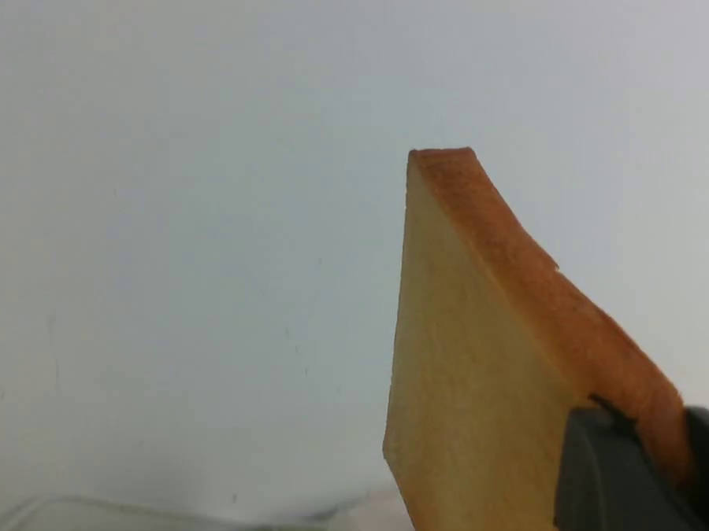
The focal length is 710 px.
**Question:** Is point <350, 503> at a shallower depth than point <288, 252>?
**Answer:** No

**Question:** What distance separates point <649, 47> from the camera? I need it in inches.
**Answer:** 22.1

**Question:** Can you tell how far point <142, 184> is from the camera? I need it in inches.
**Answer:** 18.6

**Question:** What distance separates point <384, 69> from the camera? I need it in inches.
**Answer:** 19.4

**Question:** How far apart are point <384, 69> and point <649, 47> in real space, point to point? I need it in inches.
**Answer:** 8.8

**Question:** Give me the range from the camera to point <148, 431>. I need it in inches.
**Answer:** 22.1

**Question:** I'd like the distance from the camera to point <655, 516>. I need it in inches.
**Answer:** 3.3

